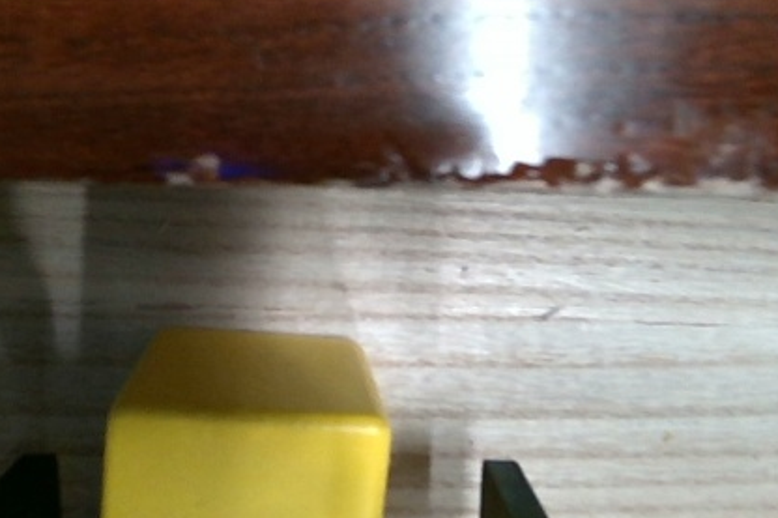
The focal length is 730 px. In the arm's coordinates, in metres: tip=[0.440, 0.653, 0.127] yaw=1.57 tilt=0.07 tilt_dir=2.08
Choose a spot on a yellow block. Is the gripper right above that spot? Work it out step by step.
Yellow block: pixel (242, 503)
Where the gripper would land: (276, 477)
Offset right in the picture ≈ -0.006 m
Offset up in the picture ≈ 0.011 m, ignoring height (the point only appears below the landing spot because of the viewpoint)
Picture right, in the arm's axes = (cos(yaw), sin(yaw)) = (cos(1.57), sin(1.57)) = (0.001, 1.000)
Picture up, in the arm's axes = (-sin(yaw), cos(yaw)) = (-1.000, 0.001)
Move = offset right × picture right + offset up × picture up = -0.006 × (0.001, 1.000) + 0.011 × (-1.000, 0.001) = (-0.011, -0.006) m
Target = tip + move = (0.440, 0.653) + (-0.011, -0.006) = (0.429, 0.647) m
Length of the move = √((-0.011)² + (-0.006)²) = 0.013 m
Lined up (within 0.02 m)? 0.013 < 0.02, so yes
